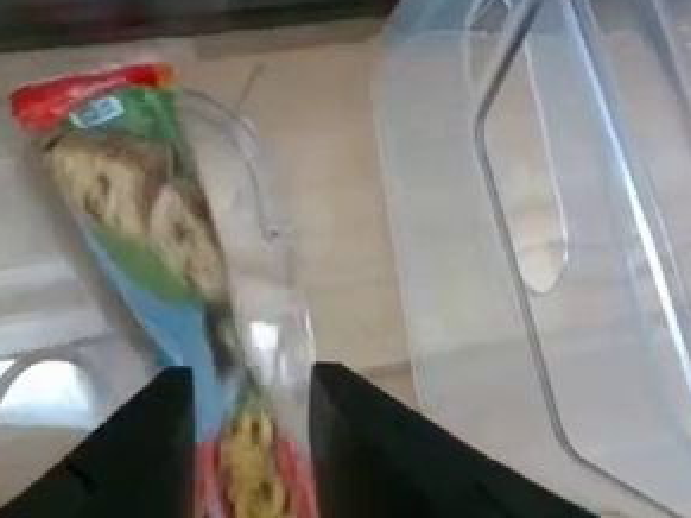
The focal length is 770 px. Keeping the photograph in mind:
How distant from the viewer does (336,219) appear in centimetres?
20.0

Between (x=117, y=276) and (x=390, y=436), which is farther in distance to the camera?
(x=117, y=276)

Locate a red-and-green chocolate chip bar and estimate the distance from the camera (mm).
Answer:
(184, 286), 152 mm

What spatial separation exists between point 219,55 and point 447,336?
92 mm

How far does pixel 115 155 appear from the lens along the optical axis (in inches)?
6.15

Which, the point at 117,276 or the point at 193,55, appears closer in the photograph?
the point at 117,276

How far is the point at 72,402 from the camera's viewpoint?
0.521 ft

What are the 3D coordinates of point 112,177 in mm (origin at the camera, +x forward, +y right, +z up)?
(155, -48, 17)

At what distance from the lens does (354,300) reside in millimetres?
195

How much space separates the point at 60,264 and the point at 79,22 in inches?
2.37

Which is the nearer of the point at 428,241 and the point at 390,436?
the point at 390,436

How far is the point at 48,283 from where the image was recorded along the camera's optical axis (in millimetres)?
164

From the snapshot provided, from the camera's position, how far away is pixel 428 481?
0.073 meters

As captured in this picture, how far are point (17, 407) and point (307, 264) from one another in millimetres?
78

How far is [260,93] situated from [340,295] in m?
0.057

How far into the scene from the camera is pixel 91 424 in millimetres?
159

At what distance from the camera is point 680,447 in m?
0.111

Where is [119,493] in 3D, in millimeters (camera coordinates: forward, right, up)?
(65, -20, -21)
